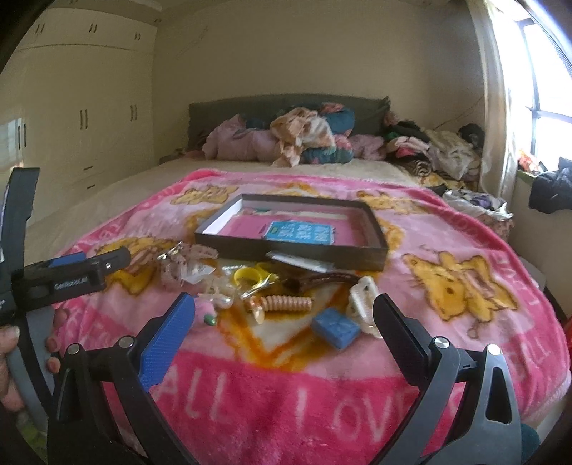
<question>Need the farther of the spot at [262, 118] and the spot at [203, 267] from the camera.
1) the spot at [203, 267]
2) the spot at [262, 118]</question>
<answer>2</answer>
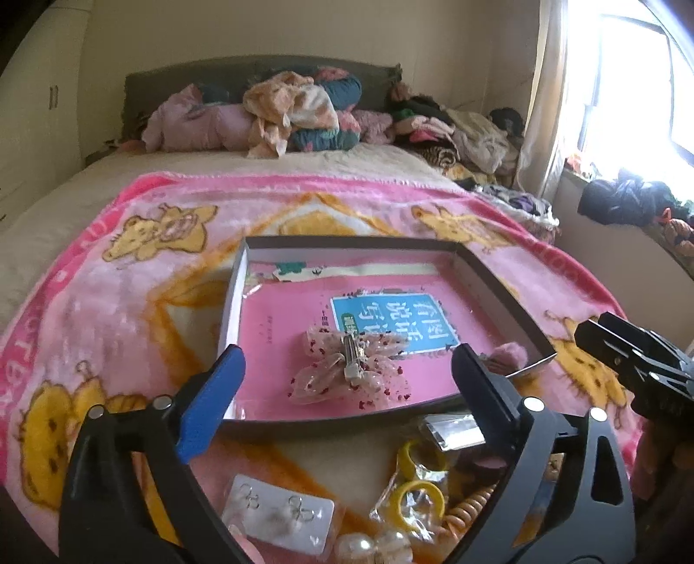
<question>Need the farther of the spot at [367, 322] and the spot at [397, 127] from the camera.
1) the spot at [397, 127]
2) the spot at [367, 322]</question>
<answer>1</answer>
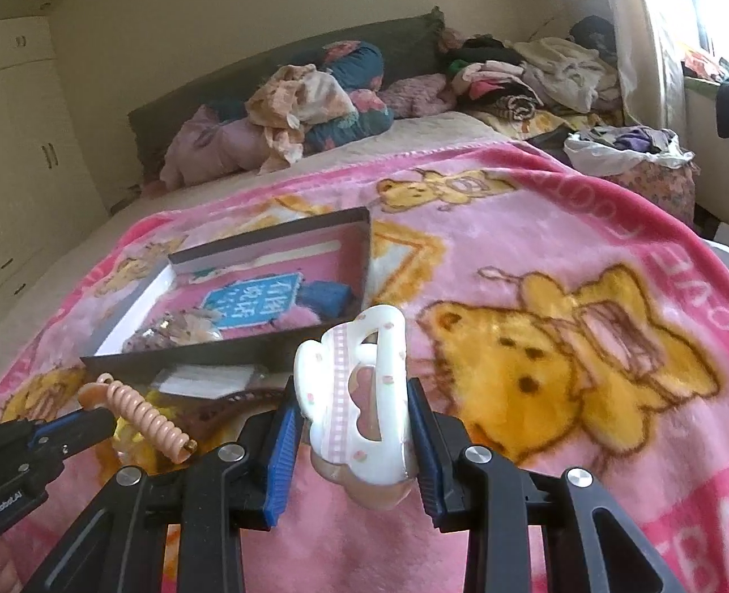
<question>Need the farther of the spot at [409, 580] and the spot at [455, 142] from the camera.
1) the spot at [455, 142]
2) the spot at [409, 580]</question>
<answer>1</answer>
